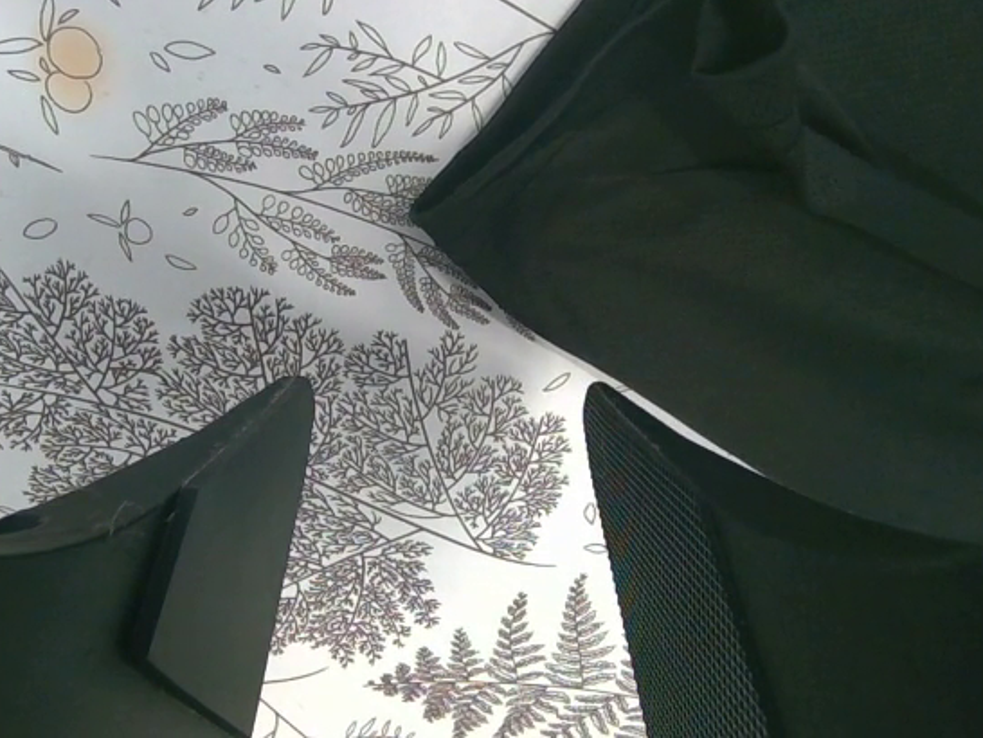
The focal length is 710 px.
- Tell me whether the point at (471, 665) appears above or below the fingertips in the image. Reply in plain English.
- In the image, the point at (471, 665) is below the fingertips.
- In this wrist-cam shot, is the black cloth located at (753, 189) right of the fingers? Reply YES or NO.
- YES.
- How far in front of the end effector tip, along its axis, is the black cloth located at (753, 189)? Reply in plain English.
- The black cloth located at (753, 189): 4.3 cm.
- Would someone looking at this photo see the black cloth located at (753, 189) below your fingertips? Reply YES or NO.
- NO.
